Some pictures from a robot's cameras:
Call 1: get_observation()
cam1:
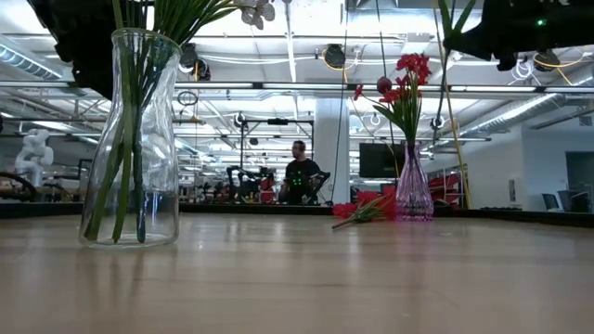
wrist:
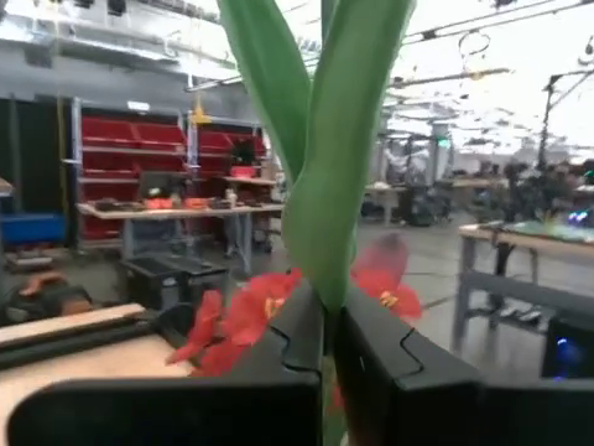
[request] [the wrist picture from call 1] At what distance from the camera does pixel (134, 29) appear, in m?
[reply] 4.22 meters.
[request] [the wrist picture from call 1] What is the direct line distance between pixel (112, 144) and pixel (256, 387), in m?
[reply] 4.34 meters.
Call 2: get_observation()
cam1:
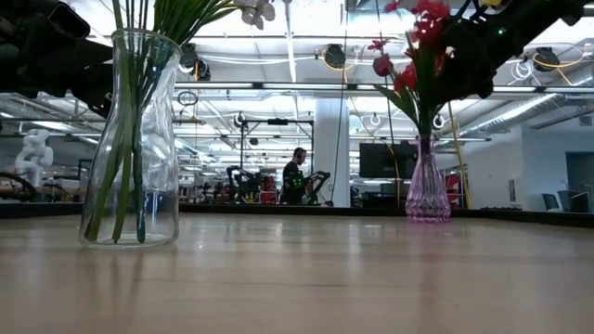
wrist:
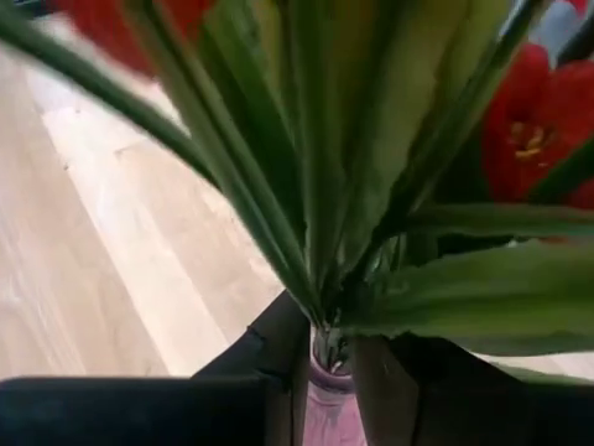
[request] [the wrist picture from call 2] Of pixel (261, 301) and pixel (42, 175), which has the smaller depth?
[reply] Pixel (261, 301).
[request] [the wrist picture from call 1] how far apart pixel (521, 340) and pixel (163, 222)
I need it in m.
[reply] 3.10 meters.
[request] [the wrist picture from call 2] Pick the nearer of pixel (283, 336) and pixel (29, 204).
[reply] Pixel (283, 336).
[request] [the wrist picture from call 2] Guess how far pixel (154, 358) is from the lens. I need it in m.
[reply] 0.29 meters.
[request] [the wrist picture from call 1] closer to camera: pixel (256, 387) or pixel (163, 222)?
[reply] Pixel (256, 387).
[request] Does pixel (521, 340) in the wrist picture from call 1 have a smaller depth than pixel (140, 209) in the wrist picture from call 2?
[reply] No.
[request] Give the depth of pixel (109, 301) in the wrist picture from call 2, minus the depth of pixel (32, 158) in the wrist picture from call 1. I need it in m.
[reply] -3.37 meters.
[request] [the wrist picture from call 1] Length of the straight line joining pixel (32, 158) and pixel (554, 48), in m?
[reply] 4.86 meters.
